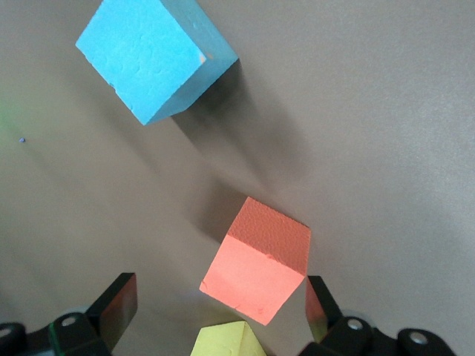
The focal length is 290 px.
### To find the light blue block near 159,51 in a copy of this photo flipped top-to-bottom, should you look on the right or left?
left

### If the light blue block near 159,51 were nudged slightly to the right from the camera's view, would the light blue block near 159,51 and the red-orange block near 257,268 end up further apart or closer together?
closer together

